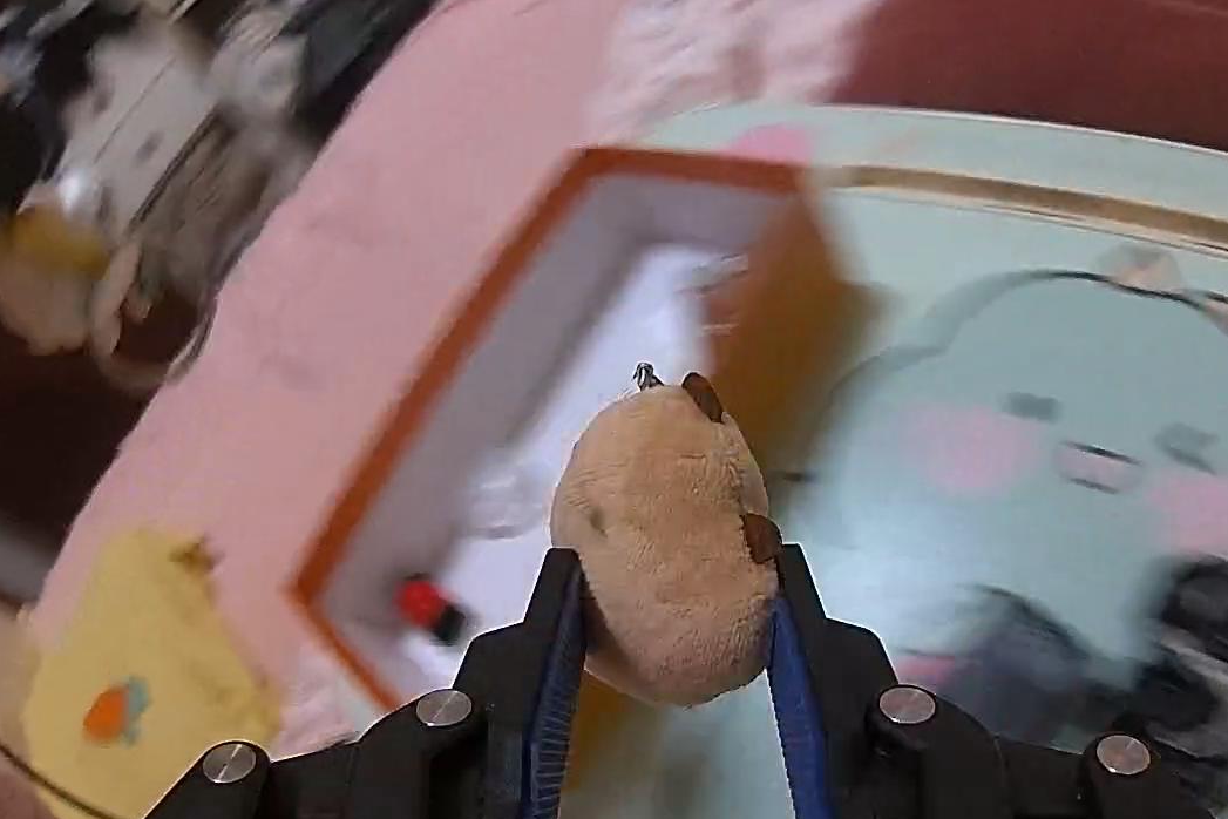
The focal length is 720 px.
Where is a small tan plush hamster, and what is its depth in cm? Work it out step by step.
Location: (663, 509)
Edge pixels: (581, 559), (768, 507)
Size in pixels = √((768 - 581)² + (559 - 507)²) = 194 px
True size ≈ 3.2 cm
Depth = focal length · true size / size in pixels = 720 · 3.2 / 194 = 11.9 cm
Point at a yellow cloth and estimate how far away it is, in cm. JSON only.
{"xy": [148, 637], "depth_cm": 49.7}
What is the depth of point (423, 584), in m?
0.28
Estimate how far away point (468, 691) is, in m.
0.08
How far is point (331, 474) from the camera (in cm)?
56.4
